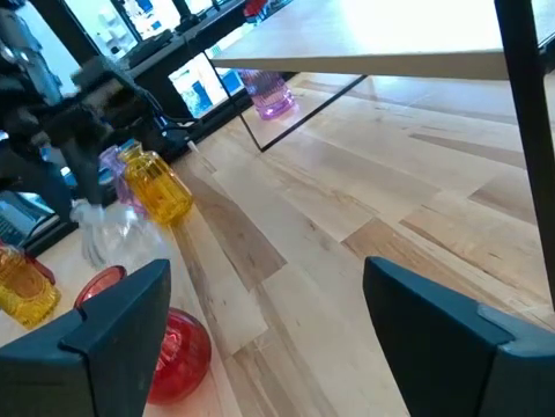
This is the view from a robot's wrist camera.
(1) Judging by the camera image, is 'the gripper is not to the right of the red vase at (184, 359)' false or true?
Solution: false
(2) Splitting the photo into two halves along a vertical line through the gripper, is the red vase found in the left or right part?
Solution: left
